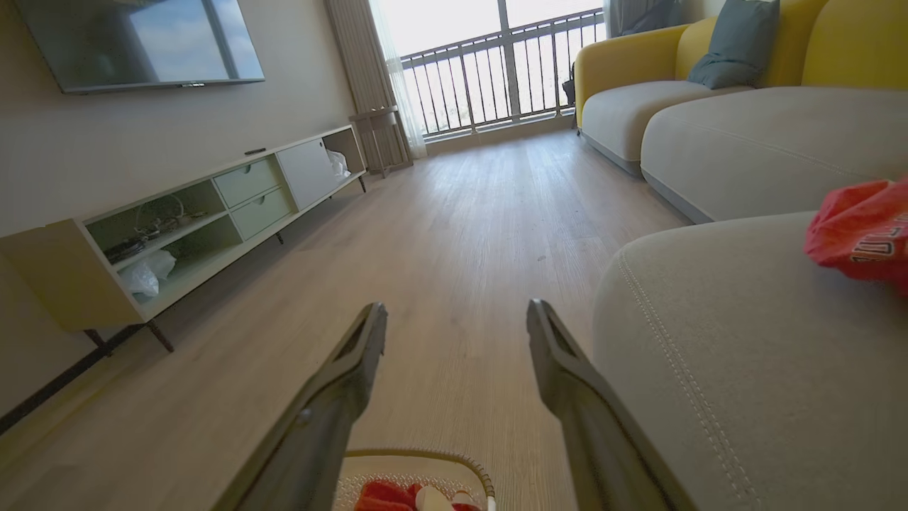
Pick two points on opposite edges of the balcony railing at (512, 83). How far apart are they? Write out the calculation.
Real size ≈ 76.3 cm
Endpoints: (500, 32), (521, 118)
Size in pixels = sqrt((521 - 500)^2 + (118 - 32)^2) = 89 px
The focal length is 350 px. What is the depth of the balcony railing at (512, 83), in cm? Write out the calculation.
Depth = focal length * real size / size in pixels = 350 * 76.3 / 89 = 300.1 cm
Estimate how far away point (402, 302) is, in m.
1.12
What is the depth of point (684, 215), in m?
1.20
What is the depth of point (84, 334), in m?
1.18
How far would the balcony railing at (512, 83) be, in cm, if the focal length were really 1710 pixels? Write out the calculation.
Depth = focal length * real size / size in pixels = 1710 * 76.3 / 89 = 1466.0 cm
